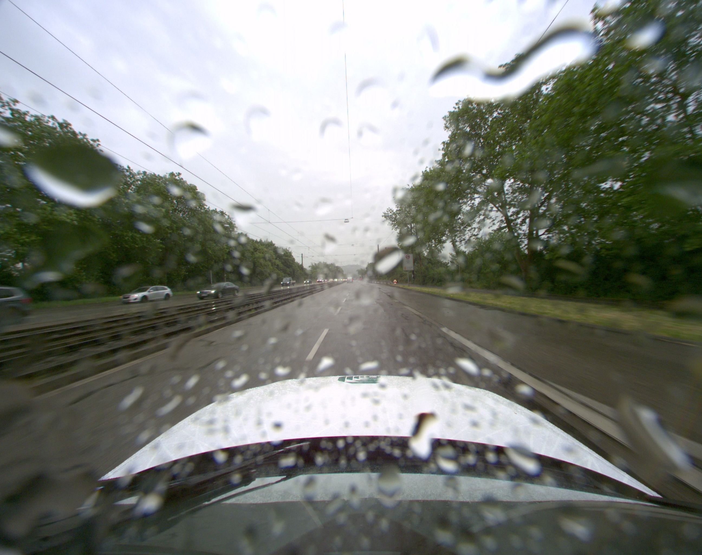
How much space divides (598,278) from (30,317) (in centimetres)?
3036

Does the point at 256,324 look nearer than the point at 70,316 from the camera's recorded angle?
Yes

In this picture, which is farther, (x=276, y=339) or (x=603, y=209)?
(x=603, y=209)

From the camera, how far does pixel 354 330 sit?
25.0 feet

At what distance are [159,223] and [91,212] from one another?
754 centimetres

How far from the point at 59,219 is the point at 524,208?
114ft

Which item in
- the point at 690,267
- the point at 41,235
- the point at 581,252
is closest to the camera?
the point at 690,267

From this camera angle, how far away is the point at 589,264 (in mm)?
16588

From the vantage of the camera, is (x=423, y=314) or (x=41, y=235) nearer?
(x=423, y=314)

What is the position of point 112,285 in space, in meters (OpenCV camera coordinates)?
(-29.54, 1.16, 31.86)

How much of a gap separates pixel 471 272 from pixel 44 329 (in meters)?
33.4

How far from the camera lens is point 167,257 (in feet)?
131

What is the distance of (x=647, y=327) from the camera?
7202 mm

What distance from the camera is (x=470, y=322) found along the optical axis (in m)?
8.74

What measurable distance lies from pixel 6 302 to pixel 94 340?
8.91 m

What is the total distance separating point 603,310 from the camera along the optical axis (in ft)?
34.0

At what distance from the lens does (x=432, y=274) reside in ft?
136

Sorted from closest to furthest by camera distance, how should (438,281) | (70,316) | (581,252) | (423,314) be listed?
1. (423,314)
2. (70,316)
3. (581,252)
4. (438,281)

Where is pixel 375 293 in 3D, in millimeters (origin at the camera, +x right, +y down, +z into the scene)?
(1870, 1652, 24721)

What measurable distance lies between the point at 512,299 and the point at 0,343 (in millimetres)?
20472

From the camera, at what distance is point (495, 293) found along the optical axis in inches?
800

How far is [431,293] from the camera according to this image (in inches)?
863

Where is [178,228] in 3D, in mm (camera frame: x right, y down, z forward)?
(-26130, -6872, 38733)
